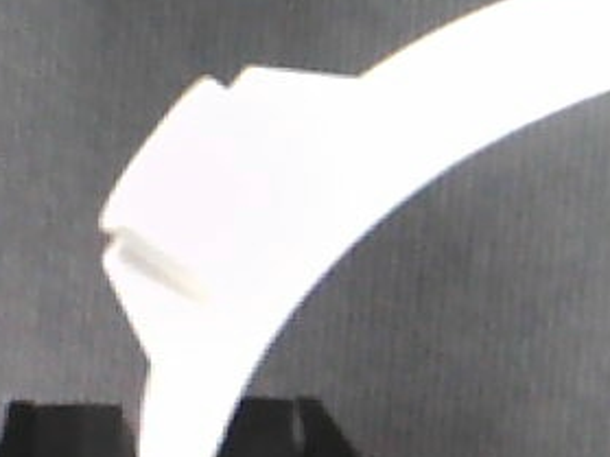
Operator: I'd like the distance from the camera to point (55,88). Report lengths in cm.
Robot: That's 23.2 centimeters.
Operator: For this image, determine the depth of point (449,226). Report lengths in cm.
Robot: The depth is 24.1 centimeters.
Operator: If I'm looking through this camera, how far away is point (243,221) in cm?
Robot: Point (243,221) sits about 9.9 centimeters away.
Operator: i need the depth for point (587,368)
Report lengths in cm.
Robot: 24.3 centimeters.
